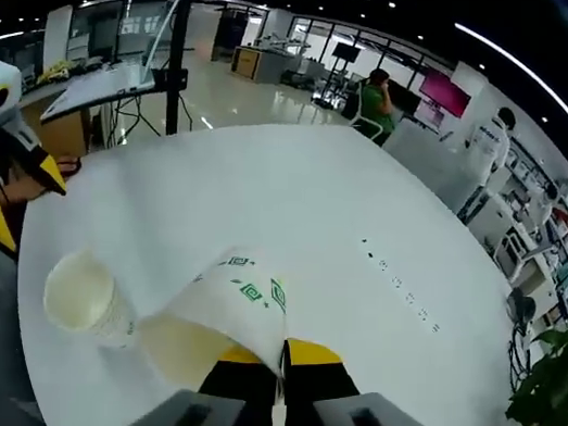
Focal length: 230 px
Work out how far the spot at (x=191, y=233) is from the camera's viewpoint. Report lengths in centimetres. 32.3
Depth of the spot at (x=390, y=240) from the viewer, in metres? 0.456
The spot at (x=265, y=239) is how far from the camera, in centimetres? 35.8
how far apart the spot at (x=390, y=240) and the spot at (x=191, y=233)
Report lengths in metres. 0.397
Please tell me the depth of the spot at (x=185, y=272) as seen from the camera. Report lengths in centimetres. 27.4
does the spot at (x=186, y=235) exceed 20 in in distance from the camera no
